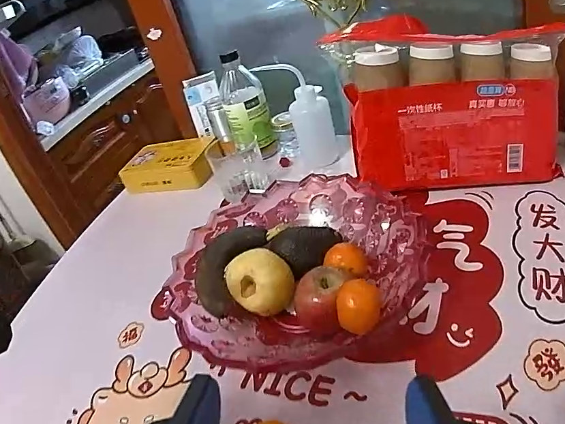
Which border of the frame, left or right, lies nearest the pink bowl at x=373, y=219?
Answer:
right
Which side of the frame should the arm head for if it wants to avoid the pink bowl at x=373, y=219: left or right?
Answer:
left
